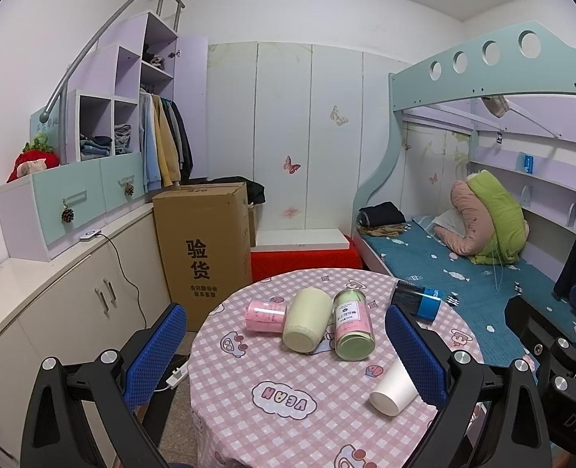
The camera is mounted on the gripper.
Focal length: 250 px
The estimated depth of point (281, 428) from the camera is twenty-six centimetres.
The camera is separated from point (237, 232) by one hundred seventeen centimetres.
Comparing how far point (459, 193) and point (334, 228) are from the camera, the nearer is point (459, 193).
